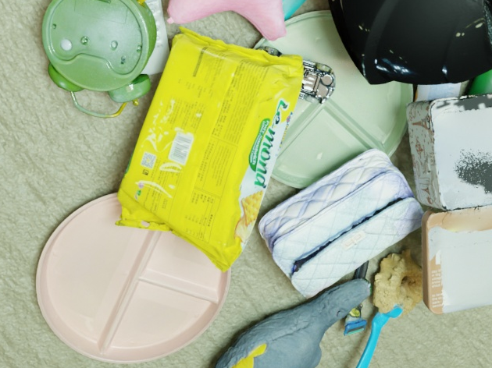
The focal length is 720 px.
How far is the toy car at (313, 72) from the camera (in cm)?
84.2
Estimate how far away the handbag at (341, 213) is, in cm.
89.8
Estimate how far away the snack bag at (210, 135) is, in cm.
79.2
